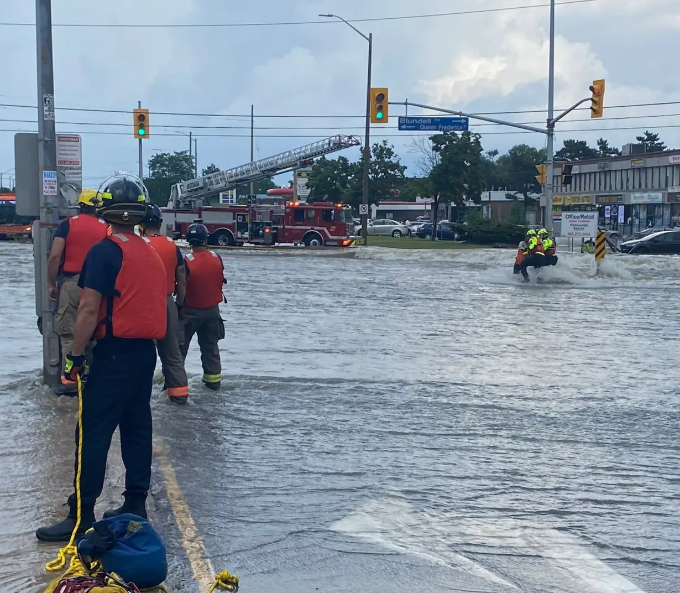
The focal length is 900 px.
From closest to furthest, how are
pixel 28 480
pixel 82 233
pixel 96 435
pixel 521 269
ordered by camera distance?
pixel 96 435
pixel 28 480
pixel 82 233
pixel 521 269

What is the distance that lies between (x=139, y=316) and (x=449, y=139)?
52890 mm

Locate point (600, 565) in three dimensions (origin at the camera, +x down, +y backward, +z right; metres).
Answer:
(1.53, -5.13, 1.48)

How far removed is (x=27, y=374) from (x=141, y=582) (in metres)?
6.54

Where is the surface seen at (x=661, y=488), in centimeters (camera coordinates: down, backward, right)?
(142, -669, 238)

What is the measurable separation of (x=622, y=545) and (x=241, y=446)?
3.25m

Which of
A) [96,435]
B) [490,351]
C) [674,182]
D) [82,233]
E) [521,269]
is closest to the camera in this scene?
[96,435]

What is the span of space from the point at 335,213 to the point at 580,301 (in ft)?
80.6

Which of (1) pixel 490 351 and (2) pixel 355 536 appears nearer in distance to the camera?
(2) pixel 355 536

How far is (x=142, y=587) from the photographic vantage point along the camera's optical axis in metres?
4.30

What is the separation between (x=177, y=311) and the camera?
29.1 ft

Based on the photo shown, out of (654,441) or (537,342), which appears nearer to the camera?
(654,441)

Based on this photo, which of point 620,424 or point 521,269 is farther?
point 521,269

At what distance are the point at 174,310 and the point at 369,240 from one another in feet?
157

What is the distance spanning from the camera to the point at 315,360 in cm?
1189

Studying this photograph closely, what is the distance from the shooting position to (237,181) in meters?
52.6

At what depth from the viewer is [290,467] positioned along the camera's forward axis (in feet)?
22.7

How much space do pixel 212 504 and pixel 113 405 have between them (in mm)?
1312

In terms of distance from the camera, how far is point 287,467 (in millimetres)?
6902

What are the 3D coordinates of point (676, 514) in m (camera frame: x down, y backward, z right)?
(1.47, -6.09, 2.27)

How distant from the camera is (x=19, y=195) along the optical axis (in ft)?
29.6

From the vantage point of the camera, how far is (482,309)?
62.2 ft

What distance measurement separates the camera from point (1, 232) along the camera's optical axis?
52000mm
